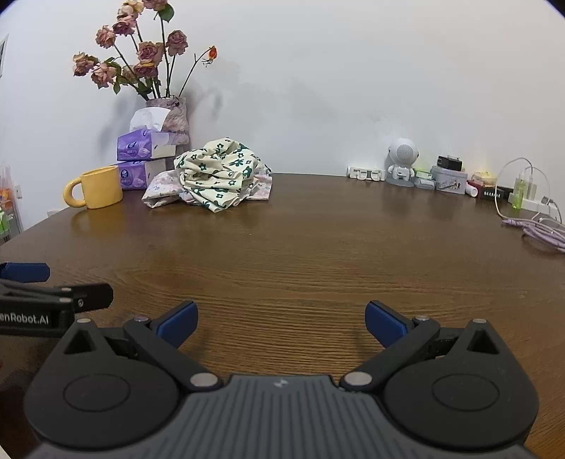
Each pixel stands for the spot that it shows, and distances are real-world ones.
line length point (436, 386) to point (130, 254) - 0.329 m
direct distance point (222, 342)–point (428, 311) - 0.172 m
range point (301, 103) to point (348, 72) - 0.170 m
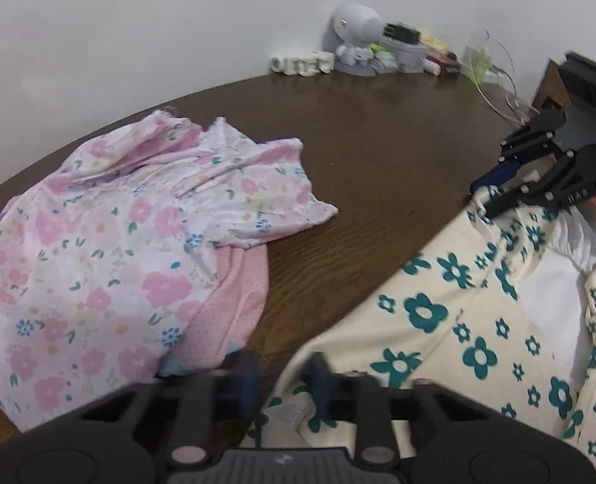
line length point (226, 37) to point (266, 262) - 0.372 m
direct distance point (398, 179)–point (496, 304) - 0.150 m
range point (421, 98) to point (363, 233) - 0.375 m
